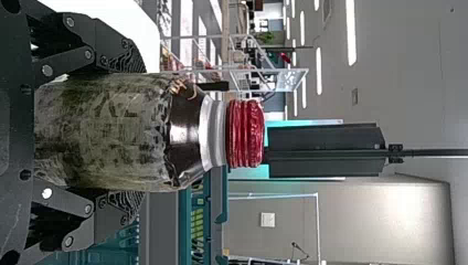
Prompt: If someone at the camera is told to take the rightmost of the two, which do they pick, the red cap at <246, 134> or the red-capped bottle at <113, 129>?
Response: The red cap

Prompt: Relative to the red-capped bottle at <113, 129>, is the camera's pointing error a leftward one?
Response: No

